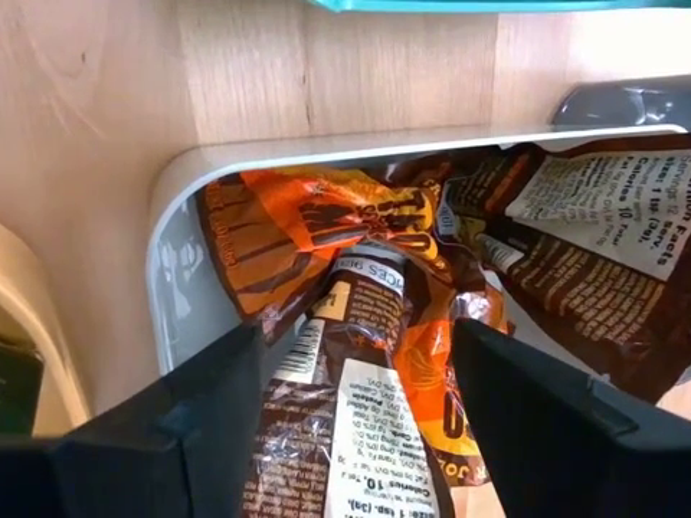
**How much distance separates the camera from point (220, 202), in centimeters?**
16.7 centimeters

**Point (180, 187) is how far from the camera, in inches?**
4.2 inches

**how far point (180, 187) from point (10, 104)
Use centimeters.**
8.4 centimeters

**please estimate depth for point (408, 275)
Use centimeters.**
19.9 centimeters

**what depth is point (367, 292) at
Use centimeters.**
18.3 centimeters

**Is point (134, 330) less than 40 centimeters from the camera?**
Yes

